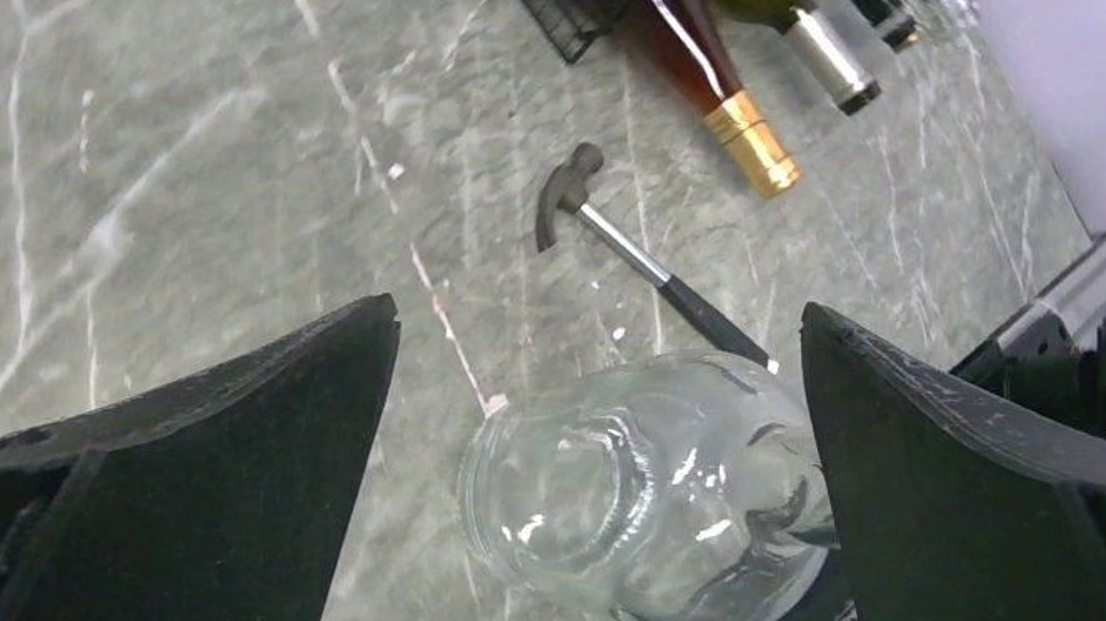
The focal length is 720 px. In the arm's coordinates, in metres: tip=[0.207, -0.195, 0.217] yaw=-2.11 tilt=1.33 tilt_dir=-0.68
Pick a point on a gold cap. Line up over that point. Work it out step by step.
Gold cap: at (738, 124)
Where the gripper would land: (373, 431)
Gap right in the image ≈ 0.164 m
Gap up in the image ≈ 0.177 m
Image right, in the arm's axes = (cos(yaw), sin(yaw)) = (cos(-2.11), sin(-2.11)) = (-0.513, -0.858)
Image up, in the arm's axes = (-sin(yaw), cos(yaw)) = (0.858, -0.513)
Move = gap right × image right + gap up × image up = 0.164 × (-0.513, -0.858) + 0.177 × (0.858, -0.513) = (0.068, -0.232) m
Goal = tip + move = (0.207, -0.195) + (0.068, -0.232) = (0.275, -0.427) m
Length of the move = √(0.068² + (-0.232)²) = 0.242 m
Lined up already (within 0.02 m)? 0.242 ≥ 0.02, so no
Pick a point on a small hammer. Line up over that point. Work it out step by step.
Small hammer: at (567, 187)
Where the gripper would land: (373, 431)
Gap right in the image ≈ 0.076 m
Gap up in the image ≈ 0.130 m
Image right, in the arm's axes = (cos(yaw), sin(yaw)) = (cos(-2.11), sin(-2.11)) = (-0.513, -0.858)
Image up, in the arm's axes = (-sin(yaw), cos(yaw)) = (0.858, -0.513)
Move = gap right × image right + gap up × image up = 0.076 × (-0.513, -0.858) + 0.130 × (0.858, -0.513) = (0.073, -0.132) m
Goal = tip + move = (0.207, -0.195) + (0.073, -0.132) = (0.280, -0.327) m
Length of the move = √(0.073² + (-0.132)²) = 0.151 m
Lined up already (within 0.02 m)? 0.151 ≥ 0.02, so no
